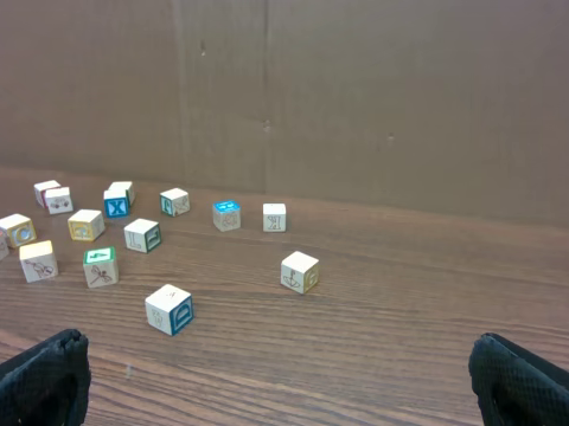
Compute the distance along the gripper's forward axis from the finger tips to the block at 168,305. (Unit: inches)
About 8.0 in.
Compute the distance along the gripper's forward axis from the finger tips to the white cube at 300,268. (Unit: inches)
About 10.6 in.
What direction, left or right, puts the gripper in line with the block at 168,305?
Left.
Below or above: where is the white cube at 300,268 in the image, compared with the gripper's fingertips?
Above.
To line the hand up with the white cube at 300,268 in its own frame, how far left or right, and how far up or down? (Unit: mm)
Right 11 mm / down 149 mm.
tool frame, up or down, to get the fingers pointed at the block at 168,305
Down.
